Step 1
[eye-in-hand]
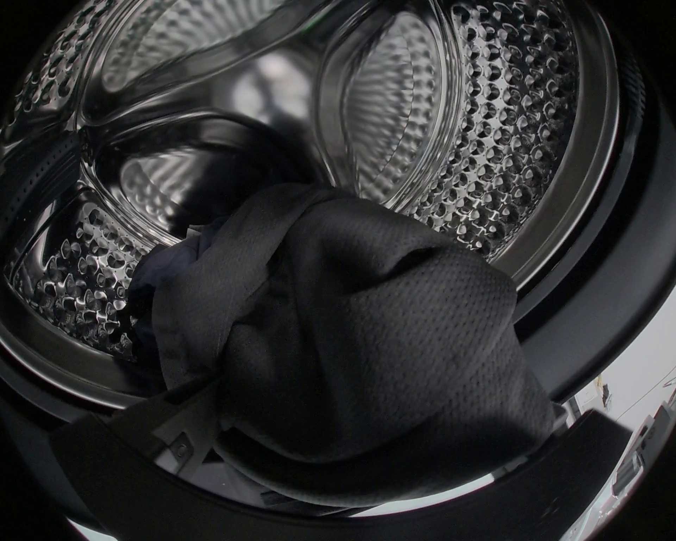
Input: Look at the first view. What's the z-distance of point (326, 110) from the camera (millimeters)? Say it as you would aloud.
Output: one hundred forty-three millimetres
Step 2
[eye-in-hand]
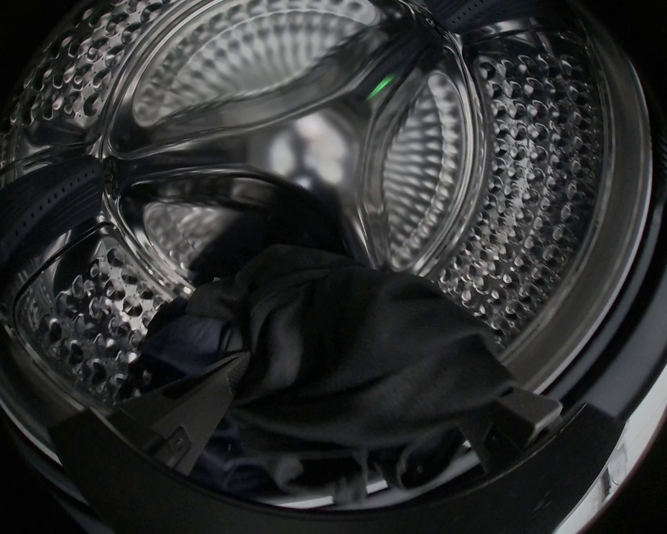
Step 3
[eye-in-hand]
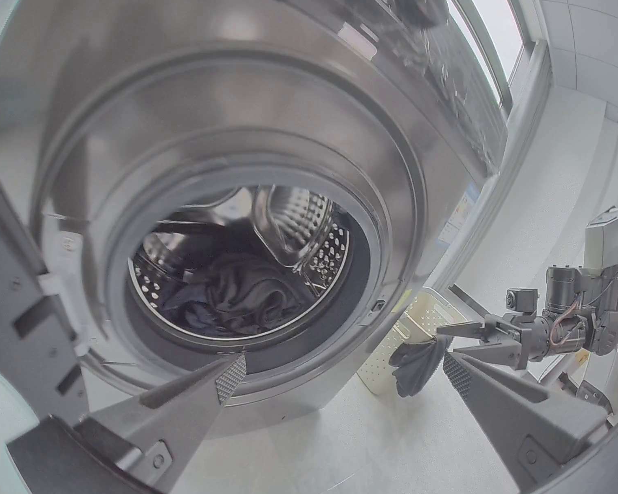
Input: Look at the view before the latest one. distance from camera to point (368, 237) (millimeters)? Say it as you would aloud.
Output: one hundred ninety-seven millimetres
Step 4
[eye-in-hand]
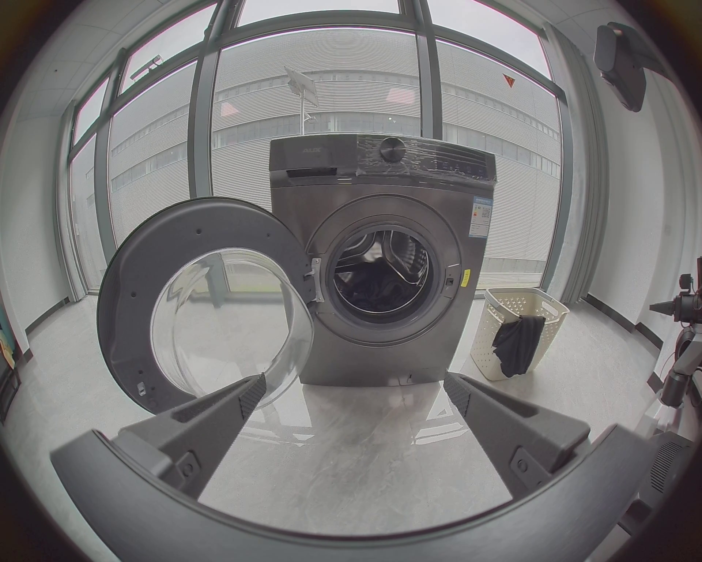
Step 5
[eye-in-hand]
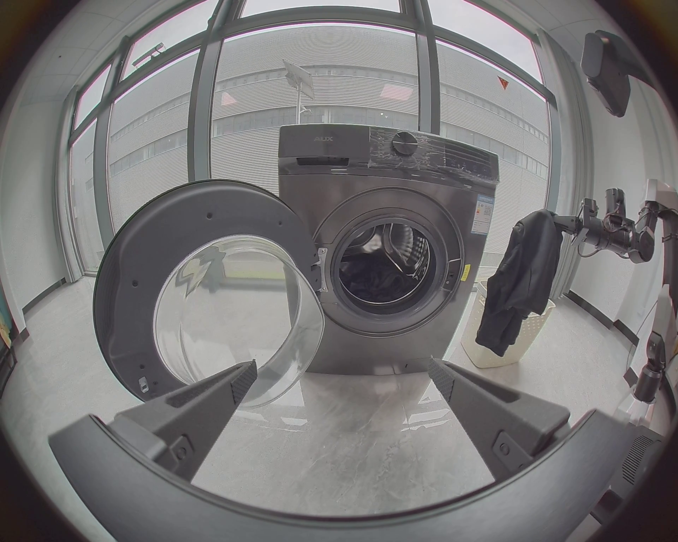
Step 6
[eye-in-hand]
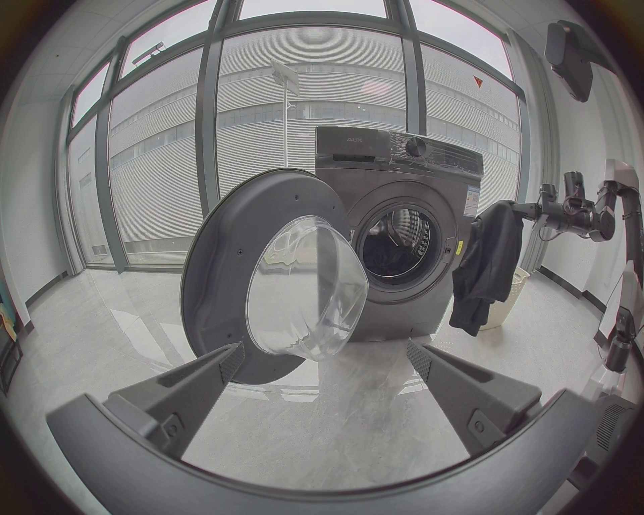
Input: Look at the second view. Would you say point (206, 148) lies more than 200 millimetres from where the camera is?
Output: nope
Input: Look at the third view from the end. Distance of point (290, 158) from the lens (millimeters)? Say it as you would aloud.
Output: three hundred eighty-two millimetres
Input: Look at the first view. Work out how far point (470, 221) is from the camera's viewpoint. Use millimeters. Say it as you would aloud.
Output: two hundred forty-four millimetres
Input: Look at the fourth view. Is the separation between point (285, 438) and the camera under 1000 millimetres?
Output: yep
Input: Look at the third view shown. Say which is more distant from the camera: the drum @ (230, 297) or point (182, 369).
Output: the drum @ (230, 297)
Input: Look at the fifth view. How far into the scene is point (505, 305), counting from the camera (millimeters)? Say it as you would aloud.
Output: two hundred ninety-six millimetres
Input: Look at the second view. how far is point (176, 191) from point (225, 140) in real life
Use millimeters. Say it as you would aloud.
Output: seventy-five millimetres
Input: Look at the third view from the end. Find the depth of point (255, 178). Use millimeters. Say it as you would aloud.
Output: one thousand fifty-eight millimetres
